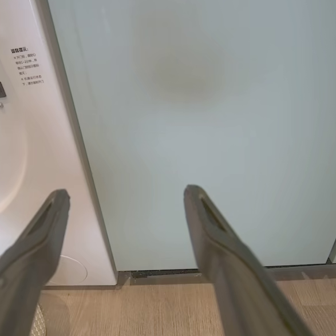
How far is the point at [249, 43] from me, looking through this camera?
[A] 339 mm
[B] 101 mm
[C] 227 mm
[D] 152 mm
A

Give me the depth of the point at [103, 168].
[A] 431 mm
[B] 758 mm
A

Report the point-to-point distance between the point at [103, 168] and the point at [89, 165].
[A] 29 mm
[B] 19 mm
A

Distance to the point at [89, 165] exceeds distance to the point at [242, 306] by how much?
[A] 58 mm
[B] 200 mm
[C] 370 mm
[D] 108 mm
C

